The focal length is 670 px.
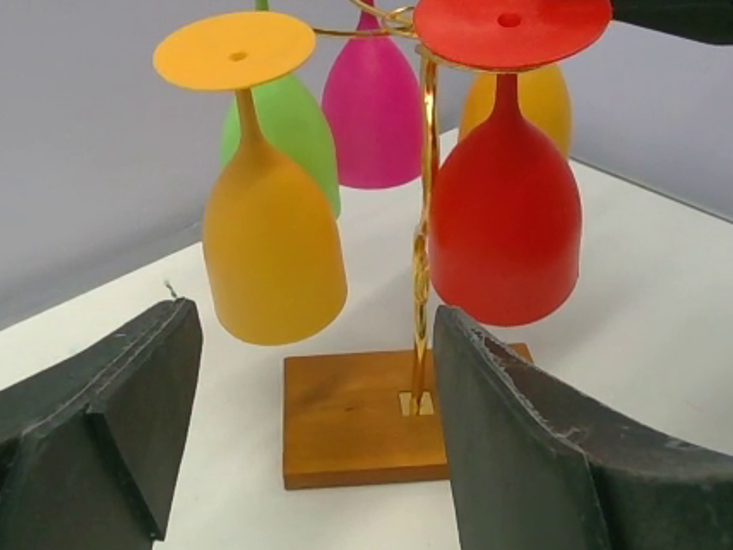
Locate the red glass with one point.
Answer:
(506, 215)

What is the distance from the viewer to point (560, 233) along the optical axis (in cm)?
32.1

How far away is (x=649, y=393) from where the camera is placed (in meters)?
0.58

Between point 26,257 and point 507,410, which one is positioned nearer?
point 507,410

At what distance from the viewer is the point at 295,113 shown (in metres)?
0.40

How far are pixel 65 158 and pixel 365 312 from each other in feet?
1.09

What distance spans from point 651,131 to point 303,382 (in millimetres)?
606

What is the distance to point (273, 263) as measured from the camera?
1.163 feet

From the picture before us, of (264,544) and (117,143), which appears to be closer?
(264,544)

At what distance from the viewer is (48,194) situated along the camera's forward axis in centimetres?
64.8

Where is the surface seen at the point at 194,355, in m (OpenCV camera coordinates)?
(-0.037, 0.017, 0.145)

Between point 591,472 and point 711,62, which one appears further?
point 711,62

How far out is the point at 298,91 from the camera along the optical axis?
0.41 m

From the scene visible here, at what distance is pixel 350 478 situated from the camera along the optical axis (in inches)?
19.52

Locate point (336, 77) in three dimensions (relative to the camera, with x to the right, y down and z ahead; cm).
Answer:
(-2.2, -14.2, 47.7)

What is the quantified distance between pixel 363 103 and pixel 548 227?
203 millimetres

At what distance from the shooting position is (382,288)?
0.69 metres

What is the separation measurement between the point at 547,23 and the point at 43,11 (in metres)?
0.48
